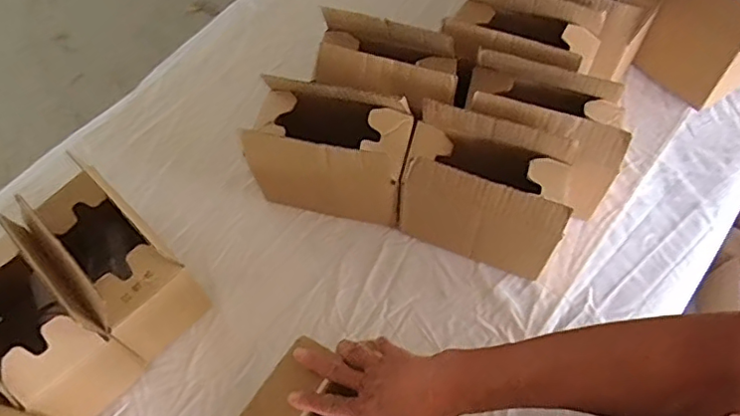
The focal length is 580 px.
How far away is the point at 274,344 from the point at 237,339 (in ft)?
0.144

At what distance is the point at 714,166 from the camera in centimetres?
80.0

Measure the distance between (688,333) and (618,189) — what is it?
0.471m

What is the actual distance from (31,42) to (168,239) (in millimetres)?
1722

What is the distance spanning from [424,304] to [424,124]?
0.212 meters

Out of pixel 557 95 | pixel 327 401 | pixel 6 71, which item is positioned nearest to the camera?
pixel 327 401

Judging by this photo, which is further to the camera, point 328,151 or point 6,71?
point 6,71

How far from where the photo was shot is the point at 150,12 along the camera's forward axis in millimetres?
2116

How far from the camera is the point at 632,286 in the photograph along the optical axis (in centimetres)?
70.4

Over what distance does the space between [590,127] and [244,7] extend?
62.4cm

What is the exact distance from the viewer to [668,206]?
76.3 centimetres

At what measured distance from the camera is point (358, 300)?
69.8cm

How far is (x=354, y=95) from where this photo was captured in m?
0.657

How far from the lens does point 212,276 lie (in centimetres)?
71.3

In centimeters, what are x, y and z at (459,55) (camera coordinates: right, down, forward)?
(10.9, -18.8, 71.2)

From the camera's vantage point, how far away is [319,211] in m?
0.752

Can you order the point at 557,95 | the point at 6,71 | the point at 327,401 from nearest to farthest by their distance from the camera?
1. the point at 327,401
2. the point at 557,95
3. the point at 6,71

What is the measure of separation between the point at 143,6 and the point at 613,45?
1880 millimetres

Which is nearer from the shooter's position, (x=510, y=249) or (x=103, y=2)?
(x=510, y=249)

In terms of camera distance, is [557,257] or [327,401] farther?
[557,257]

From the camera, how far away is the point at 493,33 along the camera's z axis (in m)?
0.682

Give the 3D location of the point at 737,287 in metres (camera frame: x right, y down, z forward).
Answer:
(0.813, 0.175, 1.283)

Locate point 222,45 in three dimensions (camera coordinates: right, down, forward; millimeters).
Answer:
(-241, -266, 947)
